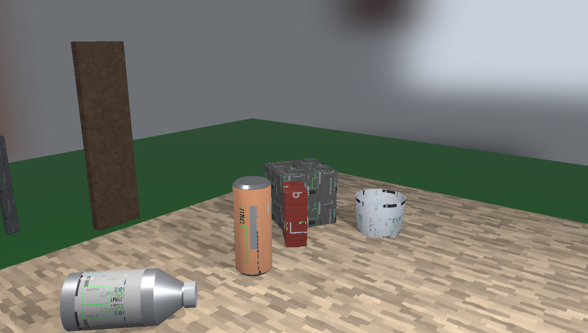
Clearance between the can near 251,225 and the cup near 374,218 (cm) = 18.4
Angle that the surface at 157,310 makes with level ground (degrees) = 89
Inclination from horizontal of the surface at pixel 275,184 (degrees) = 90
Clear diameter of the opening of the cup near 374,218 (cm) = 8.3
